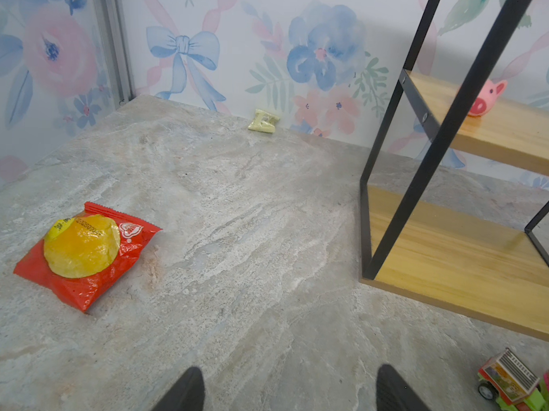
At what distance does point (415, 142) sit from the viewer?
0.61 m

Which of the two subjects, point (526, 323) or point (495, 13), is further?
point (495, 13)

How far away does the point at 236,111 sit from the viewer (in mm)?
623

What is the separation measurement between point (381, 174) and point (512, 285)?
0.852 feet

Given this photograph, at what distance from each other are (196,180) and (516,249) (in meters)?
0.49

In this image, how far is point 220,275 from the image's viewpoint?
286mm

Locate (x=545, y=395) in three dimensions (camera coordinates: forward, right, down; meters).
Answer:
(0.219, 0.244, 0.159)

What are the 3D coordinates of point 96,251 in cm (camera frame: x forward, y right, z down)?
(24.8, -15.6, 3.9)

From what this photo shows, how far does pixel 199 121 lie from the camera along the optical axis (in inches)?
21.52

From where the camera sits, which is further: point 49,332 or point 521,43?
point 521,43

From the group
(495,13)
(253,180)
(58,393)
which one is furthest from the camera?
(495,13)

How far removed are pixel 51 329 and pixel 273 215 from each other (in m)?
0.24

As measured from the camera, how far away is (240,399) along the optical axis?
0.20 meters

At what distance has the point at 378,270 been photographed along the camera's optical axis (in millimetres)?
284

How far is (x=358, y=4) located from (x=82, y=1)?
47.0 cm

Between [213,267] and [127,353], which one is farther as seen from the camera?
[213,267]

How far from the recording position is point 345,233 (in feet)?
1.20

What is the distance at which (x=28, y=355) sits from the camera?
0.21m

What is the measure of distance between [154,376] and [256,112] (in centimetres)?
50.0

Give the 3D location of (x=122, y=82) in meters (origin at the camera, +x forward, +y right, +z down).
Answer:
(0.598, -0.311, -0.235)

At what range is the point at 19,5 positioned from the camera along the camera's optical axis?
15.61 inches

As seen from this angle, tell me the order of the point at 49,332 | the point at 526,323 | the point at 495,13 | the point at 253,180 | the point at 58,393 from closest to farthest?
the point at 58,393
the point at 49,332
the point at 526,323
the point at 253,180
the point at 495,13

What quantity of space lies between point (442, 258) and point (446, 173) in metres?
0.30
